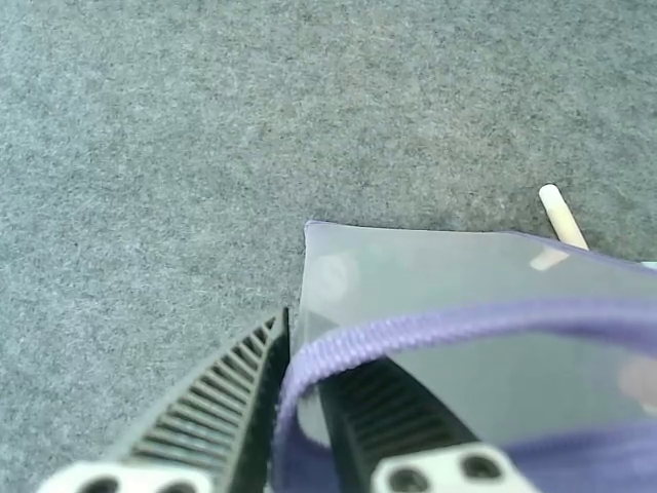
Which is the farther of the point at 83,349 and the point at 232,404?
the point at 83,349

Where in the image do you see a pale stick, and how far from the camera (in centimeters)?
(561, 215), 28.5 centimeters

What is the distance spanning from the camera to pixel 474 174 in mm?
303

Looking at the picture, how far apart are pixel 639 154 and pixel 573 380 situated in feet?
0.52

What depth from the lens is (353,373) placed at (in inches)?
4.16

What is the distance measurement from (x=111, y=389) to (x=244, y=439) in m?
0.23

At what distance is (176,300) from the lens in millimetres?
289

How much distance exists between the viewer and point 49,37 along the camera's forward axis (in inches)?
13.53

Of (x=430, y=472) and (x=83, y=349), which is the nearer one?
(x=430, y=472)

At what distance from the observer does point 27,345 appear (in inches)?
11.20

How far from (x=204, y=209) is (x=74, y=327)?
0.11m

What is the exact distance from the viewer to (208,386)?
0.318 feet

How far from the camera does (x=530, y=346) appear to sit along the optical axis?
257 mm

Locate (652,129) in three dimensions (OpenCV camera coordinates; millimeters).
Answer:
(216, -78, 307)

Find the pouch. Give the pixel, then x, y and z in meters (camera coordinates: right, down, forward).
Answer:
(452, 288), at (0.074, 0.024, 0.271)

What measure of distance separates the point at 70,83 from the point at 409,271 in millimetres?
273

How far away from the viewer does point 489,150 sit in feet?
1.01

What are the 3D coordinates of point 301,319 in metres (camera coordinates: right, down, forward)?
(-0.015, 0.042, 0.272)

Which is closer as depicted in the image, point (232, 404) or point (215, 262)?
point (232, 404)
